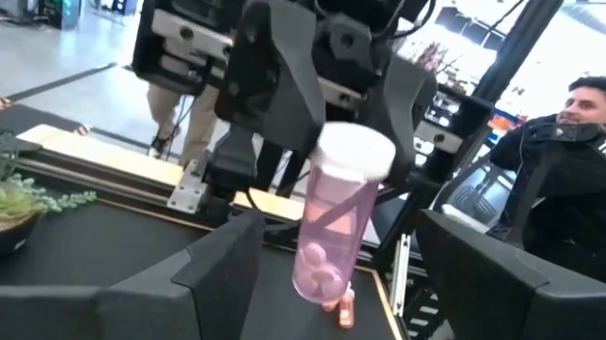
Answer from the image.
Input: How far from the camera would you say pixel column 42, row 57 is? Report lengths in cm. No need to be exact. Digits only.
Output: 288
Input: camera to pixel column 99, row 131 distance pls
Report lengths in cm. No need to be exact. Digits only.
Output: 224
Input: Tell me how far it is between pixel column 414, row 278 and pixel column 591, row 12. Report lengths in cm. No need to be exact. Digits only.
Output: 435
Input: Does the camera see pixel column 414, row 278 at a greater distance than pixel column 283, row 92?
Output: yep
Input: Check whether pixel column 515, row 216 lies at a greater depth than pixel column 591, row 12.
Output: nope
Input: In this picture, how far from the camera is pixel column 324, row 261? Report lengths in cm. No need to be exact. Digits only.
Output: 11
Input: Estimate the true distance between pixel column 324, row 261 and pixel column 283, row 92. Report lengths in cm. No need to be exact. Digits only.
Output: 6
